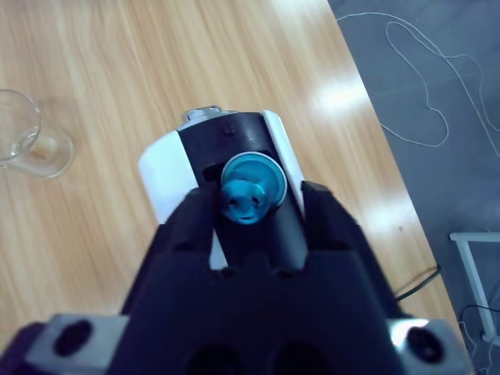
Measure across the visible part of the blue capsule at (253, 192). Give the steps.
Physical span: about 3.4 cm
Edge pixels: (253, 151), (253, 223)
Span in pixels = 223 - 151 = 72 px
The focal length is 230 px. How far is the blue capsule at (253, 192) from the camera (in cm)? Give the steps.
Distance from the camera = focal length * physical span / span in pixels = 230 * 3.4 / 72 = 10.9 cm
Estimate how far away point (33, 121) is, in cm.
28.1
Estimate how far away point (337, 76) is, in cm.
44.0
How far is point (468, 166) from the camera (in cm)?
166.9
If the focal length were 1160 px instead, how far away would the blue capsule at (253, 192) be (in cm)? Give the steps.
Distance from the camera = focal length * physical span / span in pixels = 1160 * 3.4 / 72 = 54.8 cm
